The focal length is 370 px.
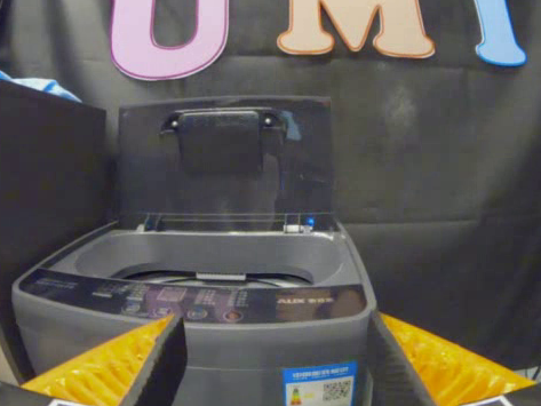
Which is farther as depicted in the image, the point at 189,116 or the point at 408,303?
the point at 408,303

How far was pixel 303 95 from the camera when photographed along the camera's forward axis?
0.69 m

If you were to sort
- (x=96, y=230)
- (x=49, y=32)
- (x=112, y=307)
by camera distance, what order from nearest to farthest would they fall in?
1. (x=112, y=307)
2. (x=96, y=230)
3. (x=49, y=32)

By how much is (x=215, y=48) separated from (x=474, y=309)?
2.899 feet

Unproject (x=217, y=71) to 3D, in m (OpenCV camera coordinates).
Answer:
(-0.104, -0.290, 0.680)

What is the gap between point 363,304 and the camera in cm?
30.2

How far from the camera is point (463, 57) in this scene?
0.68m

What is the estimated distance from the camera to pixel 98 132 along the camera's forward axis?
0.56m

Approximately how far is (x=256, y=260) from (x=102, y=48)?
0.60 m

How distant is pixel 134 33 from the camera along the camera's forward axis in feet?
2.21

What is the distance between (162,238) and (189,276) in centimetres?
7.5

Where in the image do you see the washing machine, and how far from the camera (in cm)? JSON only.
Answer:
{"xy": [196, 368], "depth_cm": 26.9}

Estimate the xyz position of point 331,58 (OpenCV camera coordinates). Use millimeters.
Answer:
(117, -322, 675)

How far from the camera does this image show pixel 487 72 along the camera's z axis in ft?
2.24

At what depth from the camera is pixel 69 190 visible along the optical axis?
47.5 centimetres

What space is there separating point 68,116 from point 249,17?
1.389 feet

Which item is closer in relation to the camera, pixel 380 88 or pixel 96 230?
pixel 96 230

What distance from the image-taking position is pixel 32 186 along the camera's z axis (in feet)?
1.26
